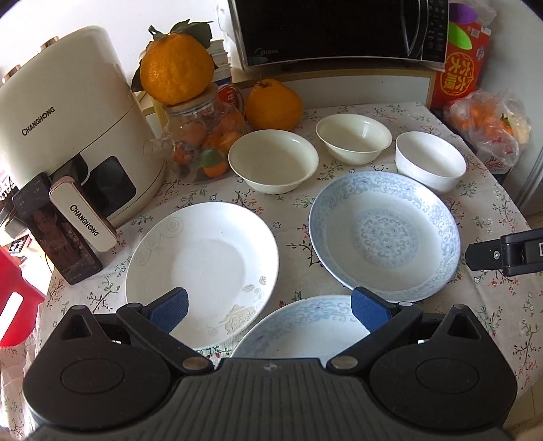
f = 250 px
**What's the depth to the phone located at (56, 237)?**
24.6 cm

**What's the depth to the microwave located at (339, 30)?**
33.1 cm

**What's the depth to the white plate located at (203, 265)?**
27.4 cm

**What's the depth to pixel (401, 163)?**
28.8 cm

**What's the depth to the cream air fryer located at (68, 129)?**
20.7 cm

**What's the depth to the blue-patterned plate located at (383, 233)?**
26.4 cm

**Give me the depth of pixel (408, 312).**
8.5 cm

**How far off is pixel (326, 297) from whoever took this picture?**
20.4 cm

